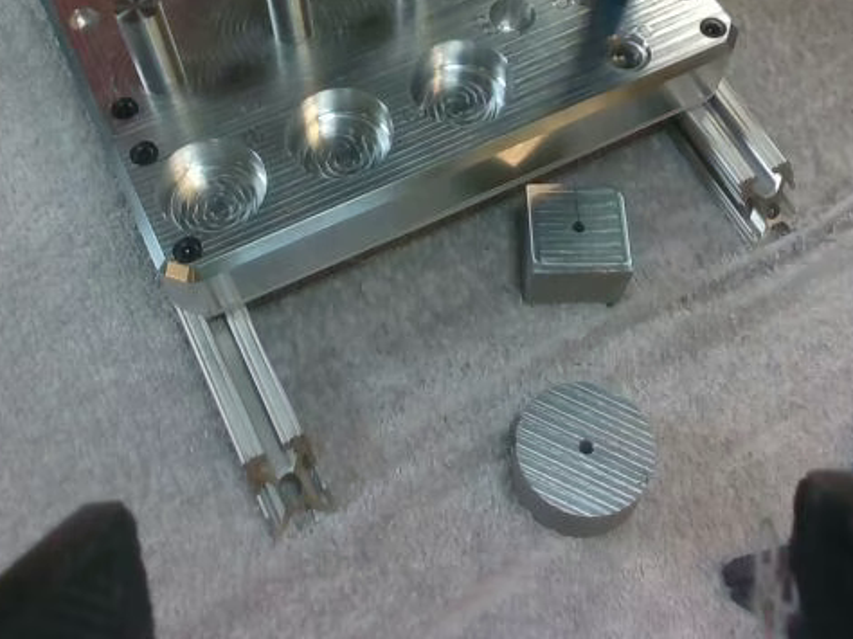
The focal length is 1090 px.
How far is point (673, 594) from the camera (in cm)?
38.8
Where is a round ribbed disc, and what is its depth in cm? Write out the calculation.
Location: (587, 450)
Edge pixels: (583, 384), (583, 535)
Apparent size = 535 − 384 = 151 px
True size ≈ 5.2 cm
Depth = focal length × true size / apparent size = 1090 × 5.2 / 151 = 37.5 cm
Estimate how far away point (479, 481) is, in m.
0.407
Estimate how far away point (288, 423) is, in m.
0.395
